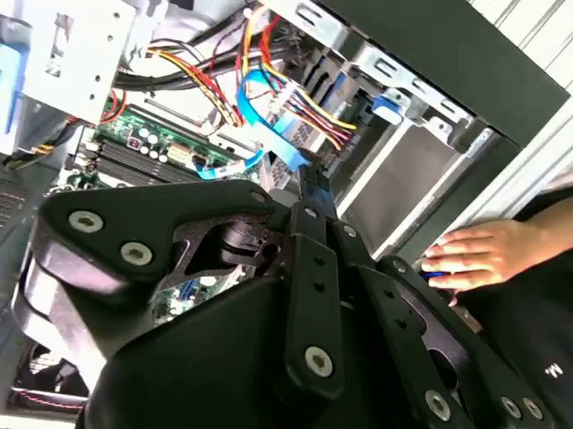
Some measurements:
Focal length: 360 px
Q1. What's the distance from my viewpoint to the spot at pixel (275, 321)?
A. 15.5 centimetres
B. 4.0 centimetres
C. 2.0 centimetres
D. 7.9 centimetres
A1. D.

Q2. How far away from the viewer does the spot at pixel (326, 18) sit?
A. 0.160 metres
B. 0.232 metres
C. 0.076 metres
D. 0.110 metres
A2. A.

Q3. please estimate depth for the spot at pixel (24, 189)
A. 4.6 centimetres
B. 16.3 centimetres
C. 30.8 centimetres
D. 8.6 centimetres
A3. C.

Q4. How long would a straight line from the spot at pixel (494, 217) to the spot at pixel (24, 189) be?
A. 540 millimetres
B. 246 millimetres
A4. A.

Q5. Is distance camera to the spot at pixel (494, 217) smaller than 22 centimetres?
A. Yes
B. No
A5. B.

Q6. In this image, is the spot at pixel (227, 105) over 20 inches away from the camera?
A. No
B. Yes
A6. A.

